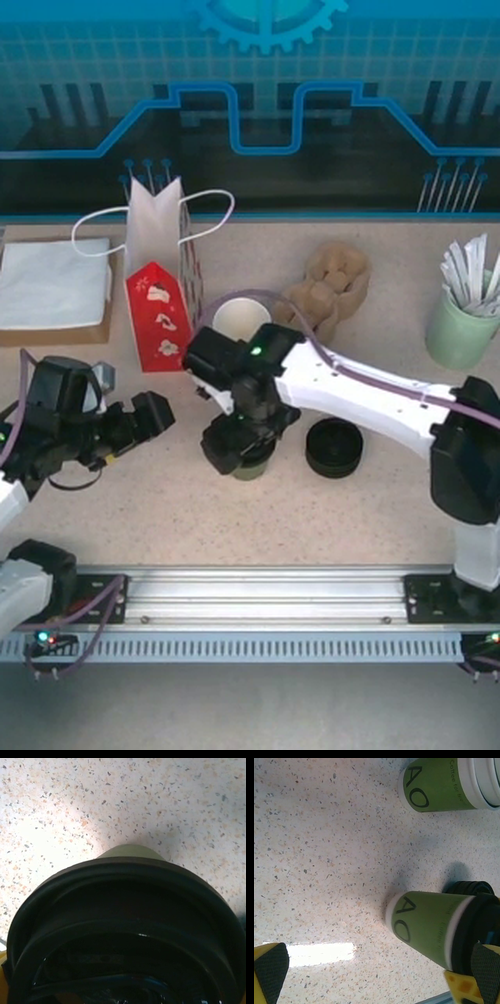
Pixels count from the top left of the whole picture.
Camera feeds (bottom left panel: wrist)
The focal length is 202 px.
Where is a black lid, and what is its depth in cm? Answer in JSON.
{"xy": [129, 928], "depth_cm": 5.5}
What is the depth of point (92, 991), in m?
0.068
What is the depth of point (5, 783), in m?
0.169
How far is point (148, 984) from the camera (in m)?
0.062
